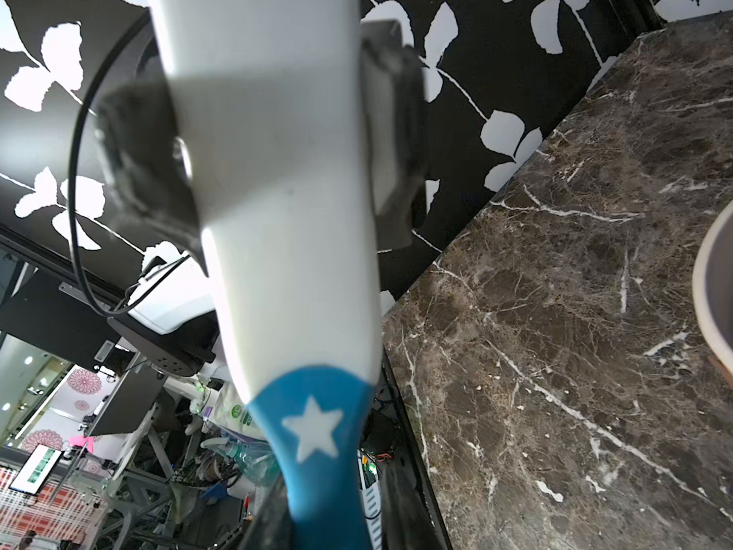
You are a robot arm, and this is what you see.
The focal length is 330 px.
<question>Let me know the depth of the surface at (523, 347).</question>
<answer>48.8 cm</answer>
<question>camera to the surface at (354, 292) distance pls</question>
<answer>6.6 cm</answer>
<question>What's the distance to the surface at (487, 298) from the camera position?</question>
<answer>58.7 cm</answer>
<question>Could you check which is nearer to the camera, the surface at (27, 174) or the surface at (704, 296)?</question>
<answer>the surface at (704, 296)</answer>
